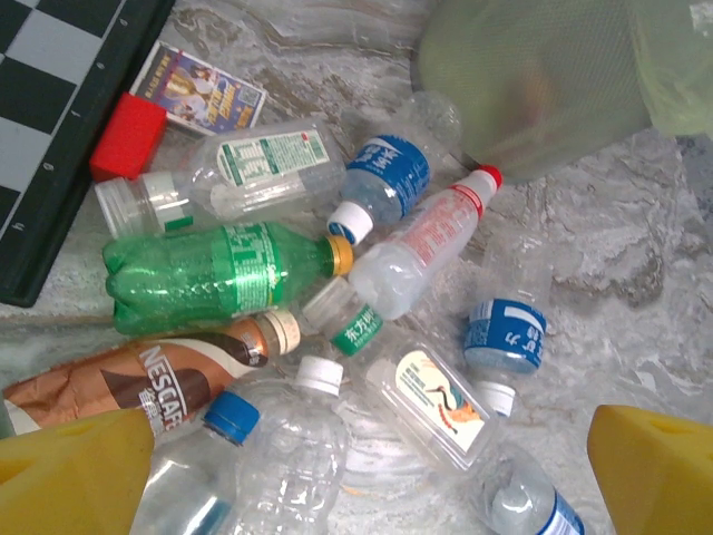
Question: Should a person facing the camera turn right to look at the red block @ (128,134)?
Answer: yes

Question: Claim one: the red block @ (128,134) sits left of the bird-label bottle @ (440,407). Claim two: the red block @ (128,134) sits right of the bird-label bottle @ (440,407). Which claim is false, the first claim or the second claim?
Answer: the second claim

